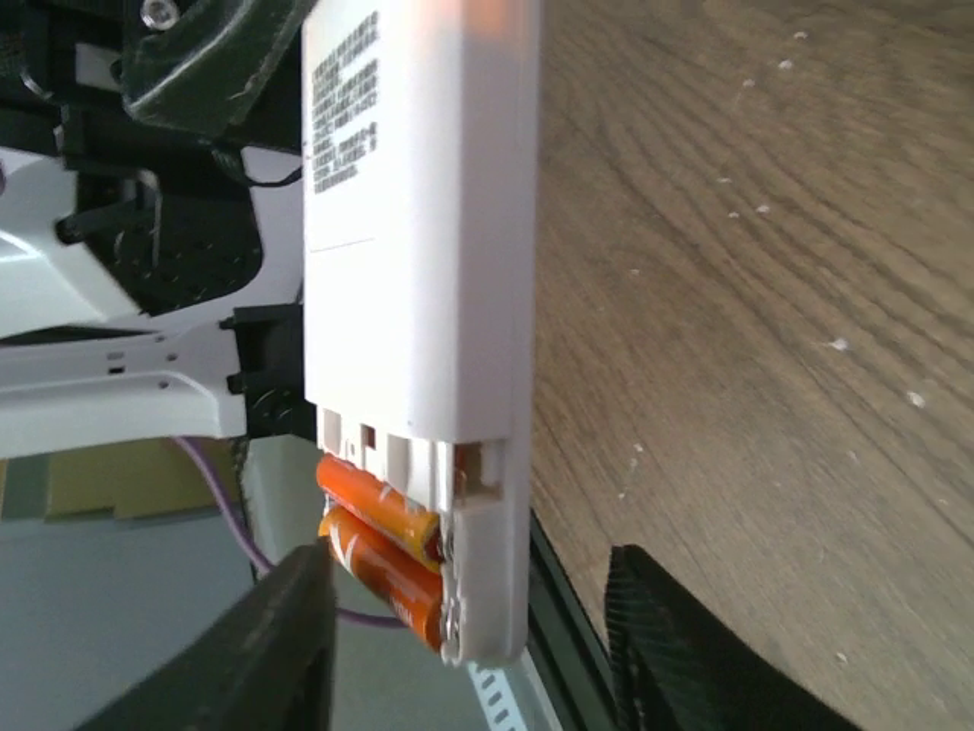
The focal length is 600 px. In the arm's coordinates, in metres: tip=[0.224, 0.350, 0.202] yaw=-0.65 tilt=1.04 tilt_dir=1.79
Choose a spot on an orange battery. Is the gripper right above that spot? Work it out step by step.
Orange battery: pixel (373, 559)
Spot straight below the gripper: (493, 579)
Offset right in the picture ≈ -0.011 m
Offset up in the picture ≈ 0.003 m
Picture right, in the arm's axes = (cos(yaw), sin(yaw)) = (cos(-0.65), sin(-0.65)) = (0.796, -0.605)
Picture up, in the arm's axes = (-sin(yaw), cos(yaw)) = (0.605, 0.796)
Move = offset right × picture right + offset up × picture up = -0.011 × (0.796, -0.605) + 0.003 × (0.605, 0.796) = (-0.007, 0.009) m
Goal = tip + move = (0.224, 0.350) + (-0.007, 0.009) = (0.217, 0.359) m
Distance to move = √((-0.007)² + 0.009²) = 0.011 m
Lined up (within 0.02 m)? 0.011 < 0.02, so yes
